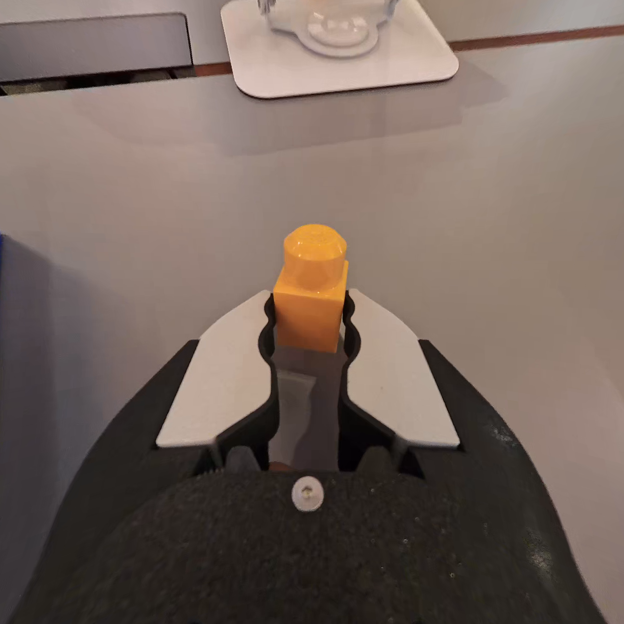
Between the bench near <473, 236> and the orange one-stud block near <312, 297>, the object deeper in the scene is the bench.
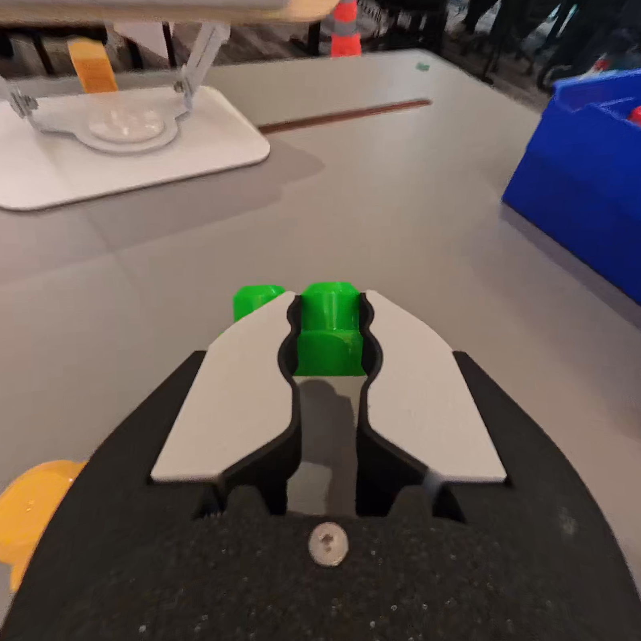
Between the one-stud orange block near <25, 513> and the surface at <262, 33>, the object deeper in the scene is the surface at <262, 33>.
